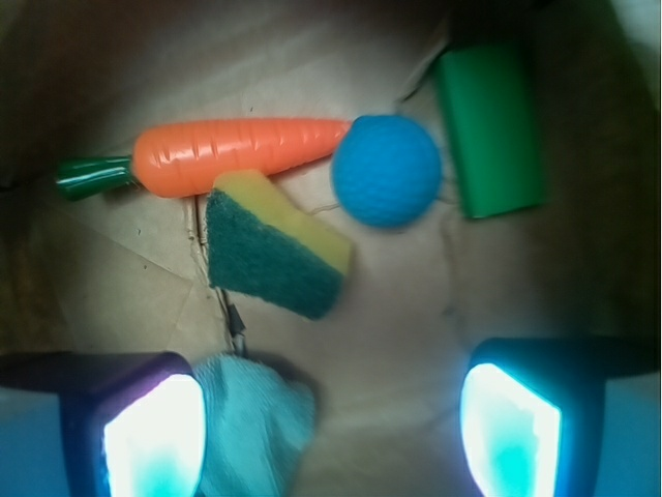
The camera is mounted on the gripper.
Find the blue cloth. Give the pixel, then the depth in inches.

column 253, row 425, 5.9 in

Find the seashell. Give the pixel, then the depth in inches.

This image doesn't seem to have a seashell in it.

